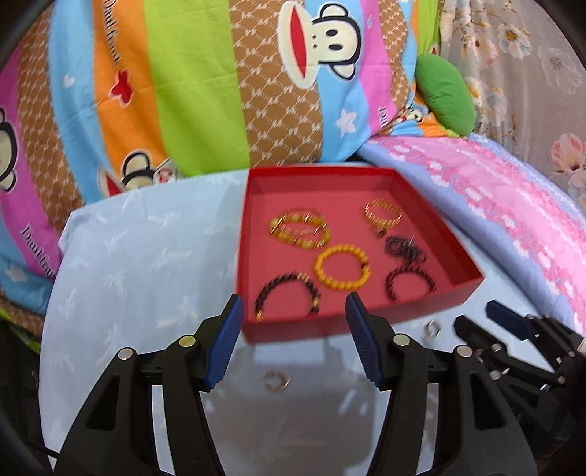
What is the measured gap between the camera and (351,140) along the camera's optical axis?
434mm

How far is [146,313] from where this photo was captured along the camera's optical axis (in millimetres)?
194

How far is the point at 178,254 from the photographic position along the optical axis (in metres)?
0.257

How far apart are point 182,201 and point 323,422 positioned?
34.6 cm

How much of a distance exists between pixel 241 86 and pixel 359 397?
431 millimetres

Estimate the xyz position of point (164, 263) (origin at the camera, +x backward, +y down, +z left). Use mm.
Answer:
(-246, 32, 159)

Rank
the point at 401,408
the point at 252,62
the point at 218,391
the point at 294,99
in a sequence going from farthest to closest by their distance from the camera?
the point at 294,99 > the point at 252,62 > the point at 218,391 > the point at 401,408

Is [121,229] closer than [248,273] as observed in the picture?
No

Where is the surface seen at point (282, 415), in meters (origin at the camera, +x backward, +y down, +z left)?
(-0.134, 0.137, 0.008)

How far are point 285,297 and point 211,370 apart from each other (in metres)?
0.152

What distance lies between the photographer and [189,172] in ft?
1.171

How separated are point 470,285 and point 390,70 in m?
0.537

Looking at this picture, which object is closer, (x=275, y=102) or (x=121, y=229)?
(x=121, y=229)

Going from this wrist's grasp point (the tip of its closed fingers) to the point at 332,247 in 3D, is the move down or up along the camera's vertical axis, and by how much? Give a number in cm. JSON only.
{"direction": "up", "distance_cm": 2.3}

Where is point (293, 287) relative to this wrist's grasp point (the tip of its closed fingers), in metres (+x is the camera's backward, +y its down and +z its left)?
(-0.093, 0.016, -0.001)

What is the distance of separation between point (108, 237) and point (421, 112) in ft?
2.870

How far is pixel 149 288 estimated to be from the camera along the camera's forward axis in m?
0.217

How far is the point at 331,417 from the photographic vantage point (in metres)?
0.132

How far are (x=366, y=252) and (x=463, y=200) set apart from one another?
22.1 cm

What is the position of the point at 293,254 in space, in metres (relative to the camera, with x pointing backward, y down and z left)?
(-0.260, 0.019, -0.001)

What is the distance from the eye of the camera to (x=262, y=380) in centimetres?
15.6

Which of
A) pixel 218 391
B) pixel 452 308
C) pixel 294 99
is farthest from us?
pixel 294 99

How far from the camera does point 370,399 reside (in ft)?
0.461

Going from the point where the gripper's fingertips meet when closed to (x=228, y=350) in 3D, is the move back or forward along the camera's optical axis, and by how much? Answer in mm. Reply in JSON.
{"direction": "back", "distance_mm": 45}

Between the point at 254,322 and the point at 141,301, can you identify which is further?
the point at 141,301

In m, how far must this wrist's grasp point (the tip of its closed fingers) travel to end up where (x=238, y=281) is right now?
0.061

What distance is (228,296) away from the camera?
21.7 cm
